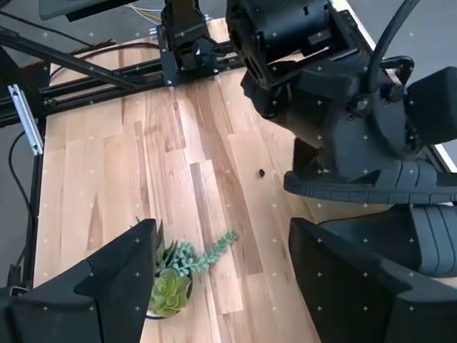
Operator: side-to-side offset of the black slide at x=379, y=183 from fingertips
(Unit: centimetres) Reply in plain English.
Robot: Estimate: 23.3cm right.
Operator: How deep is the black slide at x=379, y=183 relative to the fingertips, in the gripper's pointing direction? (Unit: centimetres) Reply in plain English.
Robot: 29.5cm ahead.
